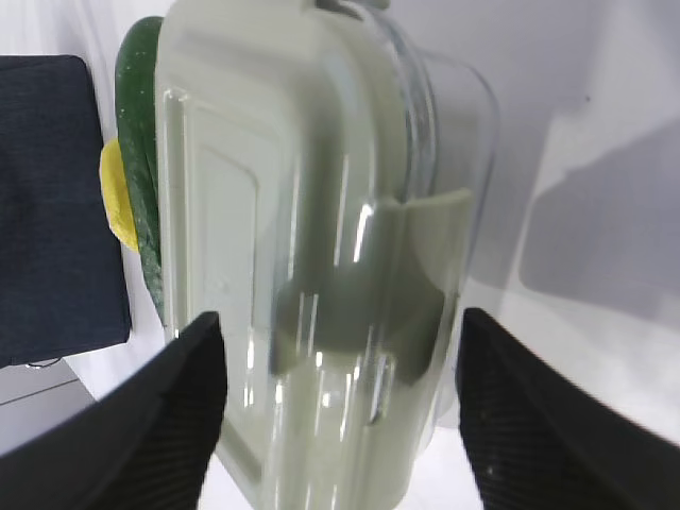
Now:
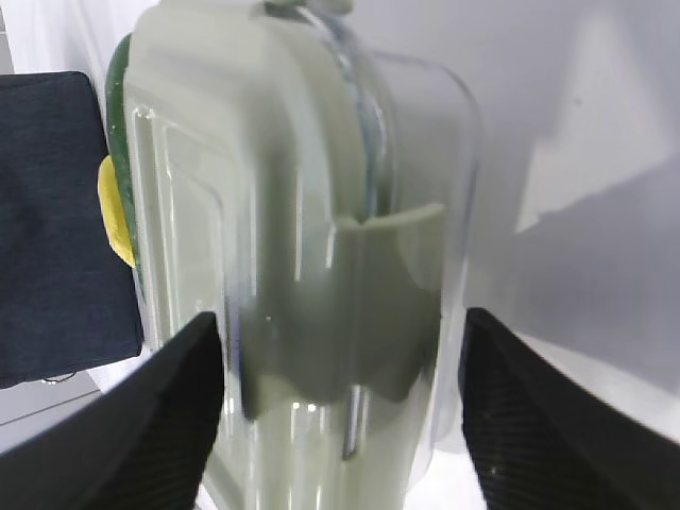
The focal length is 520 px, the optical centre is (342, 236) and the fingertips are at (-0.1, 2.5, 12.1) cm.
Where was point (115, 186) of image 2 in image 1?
[120, 169]
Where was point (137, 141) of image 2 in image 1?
[166, 123]
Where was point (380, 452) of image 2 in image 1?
[397, 419]
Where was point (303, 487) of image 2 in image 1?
[325, 448]
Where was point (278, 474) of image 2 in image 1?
[301, 436]
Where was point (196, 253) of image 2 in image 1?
[223, 232]
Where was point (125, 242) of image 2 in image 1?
[127, 226]
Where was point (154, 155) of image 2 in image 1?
[184, 137]
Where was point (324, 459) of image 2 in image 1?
[348, 423]
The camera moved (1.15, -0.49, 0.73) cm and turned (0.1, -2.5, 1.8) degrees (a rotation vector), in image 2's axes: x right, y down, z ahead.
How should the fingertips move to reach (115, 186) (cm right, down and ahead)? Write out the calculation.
Same point in image 1: (120, 169)
Lens distortion: small
Without the rotation = (120, 169) rotated by (-0.1, 2.5, -1.8) degrees = (144, 178)
Disparity in x = 144 − 115 = 29 px
Pixels from centre = 144 − 342 = -198 px
Depth = (focal length × move right − pixels from centre × move ahead) / disparity = (520 × 1.15 − (-198) × 0.73) / 29 = (598 − (-144.54)) / 29 = 742.54 / 29 = 25.6 cm
Right of the camera = (x − centre x) × depth / focal length = (115 − 342) × 25.6 / 520 = -11.2 cm
Down from the camera = (y − centre y) × depth / focal length = (186 − 236) × 25.6 / 520 = -2.5 cm
From the fingertips = (right, down, depth) − fingertips = (-11.2, -2.5, 25.6) − (-0.1, 2.5, 12.1) = (-11.1, -5.0, 13.5) cm
Would the fingertips close on that exact spot? no
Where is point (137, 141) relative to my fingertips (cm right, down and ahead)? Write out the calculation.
Same point in image 1: (166, 123)
Lens distortion: small
Without the rotation = (166, 123) rotated by (-0.1, 2.5, -1.8) degrees = (188, 131)
Disparity in x = 188 − 137 = 51 px
Pixels from centre = 188 − 342 = -154 px
Depth = (focal length × move right − pixels from centre × move ahead) / disparity = (520 × 1.15 − (-154) × 0.73) / 51 = (598 − (-112.42)) / 51 = 710.42 / 51 = 13.9 cm
Right of the camera = (x − centre x) × depth / focal length = (137 − 342) × 13.9 / 520 = -5.5 cm
Down from the camera = (y − centre y) × depth / focal length = (141 − 236) × 13.9 / 520 = -2.5 cm
From the fingertips = (right, down, depth) − fingertips = (-5.5, -2.5, 13.9) − (-0.1, 2.5, 12.1) = (-5.4, -5.0, 1.8) cm
Would the fingertips close on that exact spot? no
